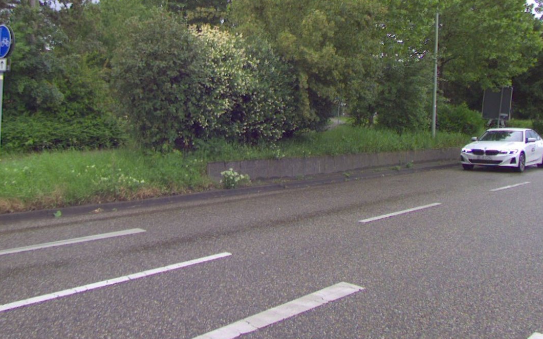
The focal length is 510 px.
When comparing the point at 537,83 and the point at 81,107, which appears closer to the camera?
the point at 81,107

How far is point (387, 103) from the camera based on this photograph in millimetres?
19780

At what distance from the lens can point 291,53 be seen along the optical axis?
13427 mm

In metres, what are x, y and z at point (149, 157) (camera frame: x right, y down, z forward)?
(-2.60, -0.23, 10.60)

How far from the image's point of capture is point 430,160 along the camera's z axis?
64.9 ft

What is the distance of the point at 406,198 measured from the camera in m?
11.1

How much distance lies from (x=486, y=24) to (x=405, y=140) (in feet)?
27.5

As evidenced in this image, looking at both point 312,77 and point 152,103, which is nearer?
point 152,103

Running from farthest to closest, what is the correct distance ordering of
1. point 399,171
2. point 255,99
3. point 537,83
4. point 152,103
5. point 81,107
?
point 537,83, point 81,107, point 399,171, point 255,99, point 152,103

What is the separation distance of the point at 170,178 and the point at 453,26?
20656 millimetres

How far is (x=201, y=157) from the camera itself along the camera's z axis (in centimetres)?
1147

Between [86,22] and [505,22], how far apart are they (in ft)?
62.3

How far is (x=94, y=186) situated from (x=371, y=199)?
5372 millimetres

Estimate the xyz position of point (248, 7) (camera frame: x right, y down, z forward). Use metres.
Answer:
(-0.68, -4.74, 15.24)

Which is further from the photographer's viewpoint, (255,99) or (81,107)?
(81,107)

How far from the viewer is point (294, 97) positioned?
13564 mm

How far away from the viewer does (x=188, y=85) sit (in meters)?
10.8

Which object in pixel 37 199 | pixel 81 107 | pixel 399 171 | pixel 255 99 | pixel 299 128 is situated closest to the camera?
pixel 37 199

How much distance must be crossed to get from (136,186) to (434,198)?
5962mm

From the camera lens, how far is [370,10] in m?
14.4

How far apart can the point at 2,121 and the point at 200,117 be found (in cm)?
892

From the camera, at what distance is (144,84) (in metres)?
11.1

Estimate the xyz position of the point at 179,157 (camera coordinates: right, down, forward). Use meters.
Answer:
(-1.99, -0.23, 10.82)
